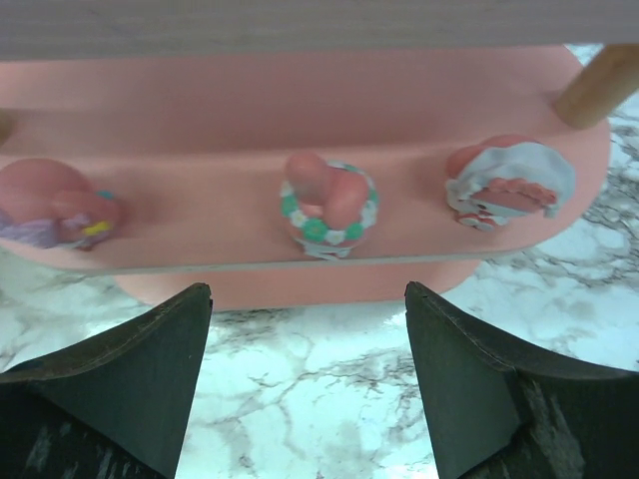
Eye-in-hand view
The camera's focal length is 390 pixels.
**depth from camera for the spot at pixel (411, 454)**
That's 14.2 inches.

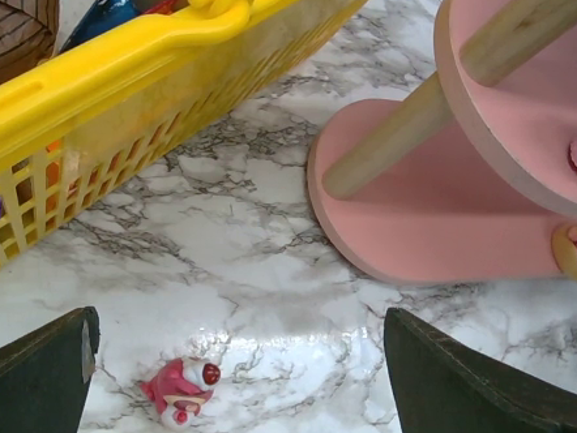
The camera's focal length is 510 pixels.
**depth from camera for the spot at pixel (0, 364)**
That's 3.7 inches.

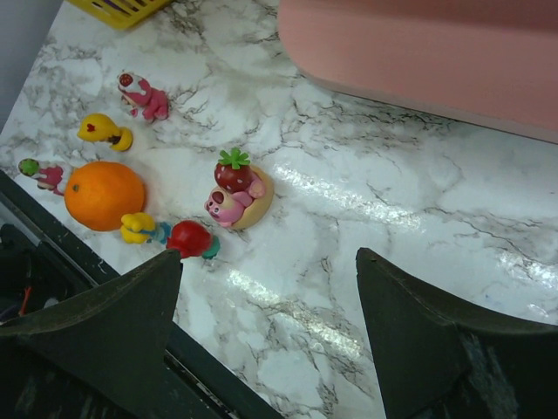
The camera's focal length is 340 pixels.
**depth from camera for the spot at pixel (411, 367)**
That's 3.4 inches.

